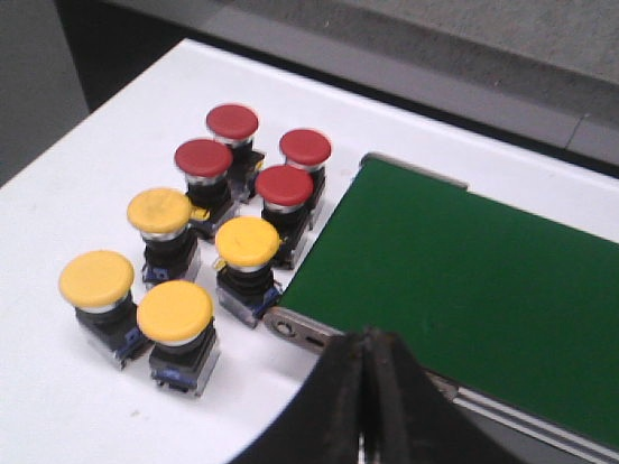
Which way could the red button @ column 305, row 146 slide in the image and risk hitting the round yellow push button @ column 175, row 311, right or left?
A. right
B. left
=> B
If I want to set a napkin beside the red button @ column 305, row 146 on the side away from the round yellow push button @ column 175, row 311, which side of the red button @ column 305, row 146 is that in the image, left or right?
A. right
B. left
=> A
